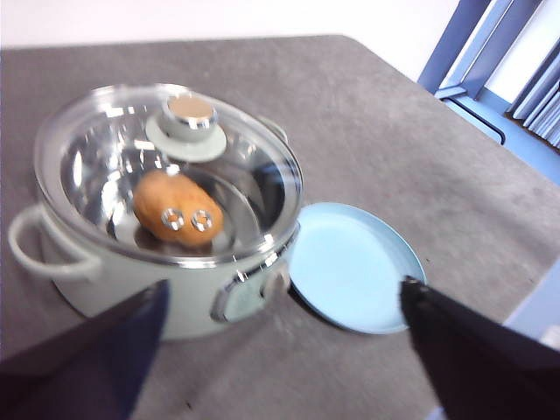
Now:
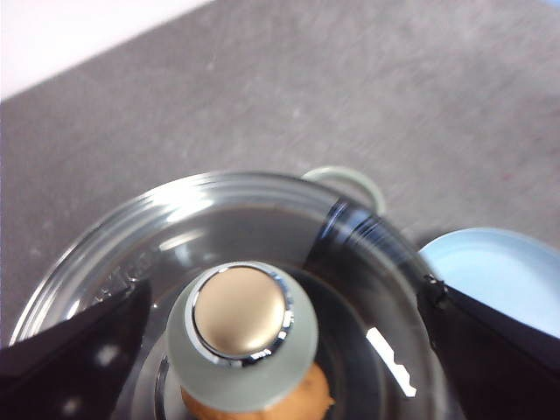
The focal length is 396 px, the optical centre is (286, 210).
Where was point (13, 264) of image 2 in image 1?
[23, 136]
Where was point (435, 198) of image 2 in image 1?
[334, 191]
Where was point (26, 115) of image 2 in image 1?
[63, 59]
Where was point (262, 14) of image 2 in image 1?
[254, 58]
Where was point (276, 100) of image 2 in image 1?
[245, 107]
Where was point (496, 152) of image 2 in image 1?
[385, 181]
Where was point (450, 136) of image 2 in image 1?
[358, 163]
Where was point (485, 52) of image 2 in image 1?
[400, 127]
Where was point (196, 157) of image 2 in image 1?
hidden
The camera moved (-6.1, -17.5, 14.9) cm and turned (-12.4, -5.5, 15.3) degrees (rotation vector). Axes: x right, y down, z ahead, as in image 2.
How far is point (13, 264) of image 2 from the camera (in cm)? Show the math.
Same point in image 1: (23, 136)
Lens distortion: small
Corrected for the turn = (23, 136) rotated by (12.4, 5.5, -15.3) degrees = (43, 119)
Parallax in y = 119 - 264 = -145 px
Pixels from centre = 119 - 210 = -91 px
Depth = (focal length × move down - pixels from centre × move ahead) / parallax = (396 × (-17.5) - (-91) × 14.9) / (-145) = (-6930 - (-1355.9)) / (-145) = -5574.1 / (-145) = 38.4 cm
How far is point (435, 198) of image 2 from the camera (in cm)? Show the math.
Same point in image 1: (334, 191)
Lens distortion: small
Corrected for the turn = (334, 191) rotated by (12.4, 5.5, -15.3) degrees = (356, 85)
Parallax in y = 85 - 198 = -113 px
Pixels from centre = 85 - 210 = -125 px
Depth = (focal length × move down - pixels from centre × move ahead) / parallax = (396 × (-17.5) - (-125) × 14.9) / (-113) = (-6930 - (-1862.5)) / (-113) = -5067.5 / (-113) = 44.8 cm
